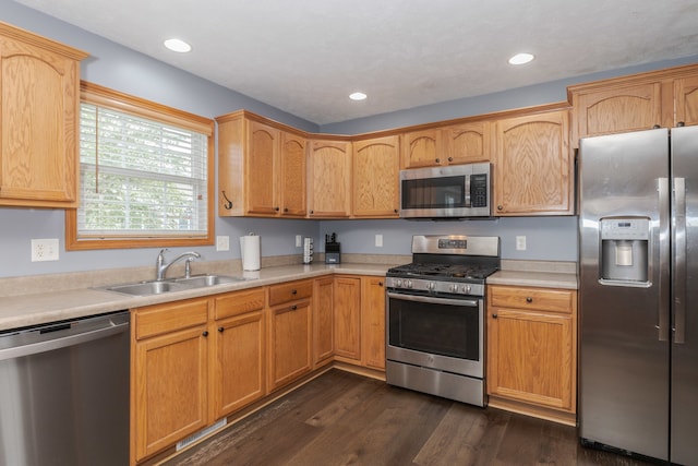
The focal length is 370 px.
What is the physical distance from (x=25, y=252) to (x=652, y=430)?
3596 millimetres

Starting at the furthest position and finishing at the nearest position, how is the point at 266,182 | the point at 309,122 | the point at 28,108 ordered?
the point at 309,122 > the point at 266,182 > the point at 28,108

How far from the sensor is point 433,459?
2096mm

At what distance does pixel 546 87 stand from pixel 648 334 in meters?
2.01

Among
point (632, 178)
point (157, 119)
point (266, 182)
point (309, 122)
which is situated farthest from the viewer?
point (309, 122)

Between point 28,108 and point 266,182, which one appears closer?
point 28,108

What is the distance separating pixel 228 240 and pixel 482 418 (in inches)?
93.2

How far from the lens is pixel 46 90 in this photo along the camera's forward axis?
5.98 ft

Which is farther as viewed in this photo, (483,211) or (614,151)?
(483,211)

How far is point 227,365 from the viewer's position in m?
2.38

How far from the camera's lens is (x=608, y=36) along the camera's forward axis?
2.30 m

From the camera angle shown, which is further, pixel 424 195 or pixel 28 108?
pixel 424 195

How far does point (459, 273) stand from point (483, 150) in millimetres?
1038

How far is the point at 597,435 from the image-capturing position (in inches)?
86.4

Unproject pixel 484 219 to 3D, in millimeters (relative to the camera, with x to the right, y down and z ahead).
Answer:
(1214, -117, 3293)

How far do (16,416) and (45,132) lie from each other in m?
1.29

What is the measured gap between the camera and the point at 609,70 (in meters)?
2.79

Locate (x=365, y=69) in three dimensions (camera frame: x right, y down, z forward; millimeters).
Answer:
(128, -1235, 2781)

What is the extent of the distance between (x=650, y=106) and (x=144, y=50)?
10.8 feet

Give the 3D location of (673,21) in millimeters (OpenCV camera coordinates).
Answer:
(1875, -1223, 2129)

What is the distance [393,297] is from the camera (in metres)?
3.03

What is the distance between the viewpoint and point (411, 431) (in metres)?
2.39

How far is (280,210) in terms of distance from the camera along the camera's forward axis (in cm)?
324
